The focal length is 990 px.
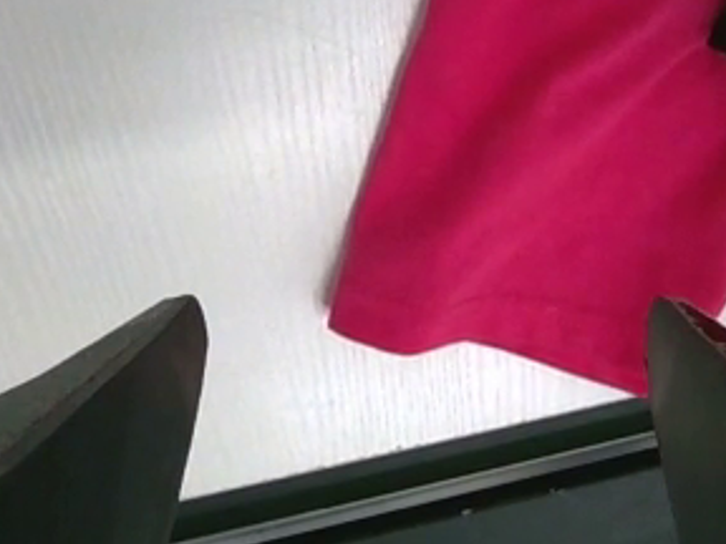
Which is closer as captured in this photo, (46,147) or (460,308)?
(46,147)

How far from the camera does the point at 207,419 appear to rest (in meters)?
0.35

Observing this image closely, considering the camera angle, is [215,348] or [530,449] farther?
[530,449]

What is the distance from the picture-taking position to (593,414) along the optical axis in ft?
1.29

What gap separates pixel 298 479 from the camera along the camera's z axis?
377 mm

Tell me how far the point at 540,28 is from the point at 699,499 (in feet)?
0.65

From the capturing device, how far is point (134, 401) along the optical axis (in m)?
0.12

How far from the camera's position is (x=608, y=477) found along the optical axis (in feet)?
1.33

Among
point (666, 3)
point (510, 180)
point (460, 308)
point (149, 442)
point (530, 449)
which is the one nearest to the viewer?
point (149, 442)

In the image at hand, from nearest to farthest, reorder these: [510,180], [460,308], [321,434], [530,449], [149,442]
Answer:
1. [149,442]
2. [510,180]
3. [460,308]
4. [321,434]
5. [530,449]

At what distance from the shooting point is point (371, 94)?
0.30 m

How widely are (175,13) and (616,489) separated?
26.1 centimetres

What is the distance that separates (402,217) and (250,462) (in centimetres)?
11.3

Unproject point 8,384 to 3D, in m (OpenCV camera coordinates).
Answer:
(-0.114, 0.036, 0.331)

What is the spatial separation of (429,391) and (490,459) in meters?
0.05

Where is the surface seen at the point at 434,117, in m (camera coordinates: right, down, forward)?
(0.023, -0.048, 0.304)

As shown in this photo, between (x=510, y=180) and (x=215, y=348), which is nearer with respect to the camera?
(x=510, y=180)

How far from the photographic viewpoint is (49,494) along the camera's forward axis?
0.313 feet

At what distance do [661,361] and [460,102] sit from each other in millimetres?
174

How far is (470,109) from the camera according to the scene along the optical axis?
30.3 cm

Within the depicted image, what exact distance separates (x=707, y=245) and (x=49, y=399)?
0.28 metres

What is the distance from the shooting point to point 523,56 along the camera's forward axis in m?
0.29

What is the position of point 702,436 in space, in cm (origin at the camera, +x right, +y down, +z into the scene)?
(4.1, 2.0, 11.9)
